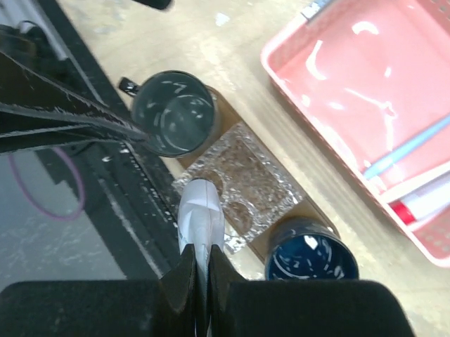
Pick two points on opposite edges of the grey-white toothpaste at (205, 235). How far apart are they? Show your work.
True span ≈ 2.5 cm
Endpoints: (178, 235), (223, 235)
Span in pixels = 223 - 178 = 45 px
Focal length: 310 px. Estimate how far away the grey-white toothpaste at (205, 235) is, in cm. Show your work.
Depth = focal length * true span / span in pixels = 310 * 2.5 / 45 = 17.2 cm
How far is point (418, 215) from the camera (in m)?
0.353
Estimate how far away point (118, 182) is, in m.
0.452
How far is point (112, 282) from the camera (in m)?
0.034
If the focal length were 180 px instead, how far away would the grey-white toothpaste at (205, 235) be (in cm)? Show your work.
Depth = focal length * true span / span in pixels = 180 * 2.5 / 45 = 10.0 cm
